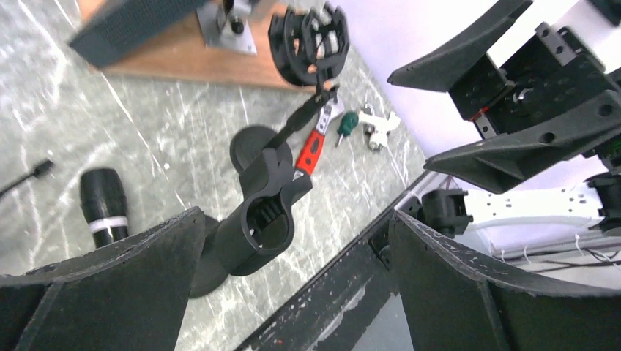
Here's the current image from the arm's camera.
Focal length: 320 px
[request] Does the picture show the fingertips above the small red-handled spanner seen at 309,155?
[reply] No.
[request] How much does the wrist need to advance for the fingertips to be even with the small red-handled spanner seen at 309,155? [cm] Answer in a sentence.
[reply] The along-axis distance from the fingertips to the small red-handled spanner seen at 309,155 works out to 31.2 centimeters.
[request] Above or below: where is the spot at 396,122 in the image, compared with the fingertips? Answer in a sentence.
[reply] In the image, the spot at 396,122 is above the fingertips.
